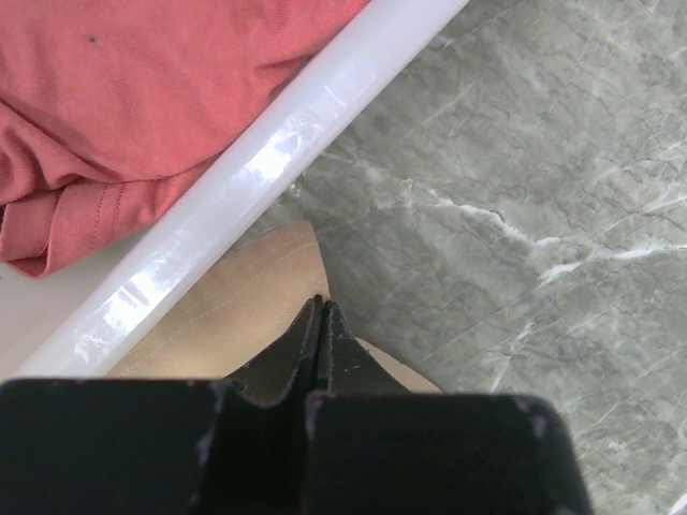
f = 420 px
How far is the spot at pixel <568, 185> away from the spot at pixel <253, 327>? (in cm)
approx. 16.1 centimeters
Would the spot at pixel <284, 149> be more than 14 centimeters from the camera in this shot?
no
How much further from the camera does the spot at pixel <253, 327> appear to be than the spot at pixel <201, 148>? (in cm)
approx. 3.1 centimeters
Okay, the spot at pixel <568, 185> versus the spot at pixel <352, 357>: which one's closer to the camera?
the spot at pixel <352, 357>
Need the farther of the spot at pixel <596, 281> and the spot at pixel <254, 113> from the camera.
the spot at pixel <596, 281>
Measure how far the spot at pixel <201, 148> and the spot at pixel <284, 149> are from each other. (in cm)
approx. 8.5 centimeters
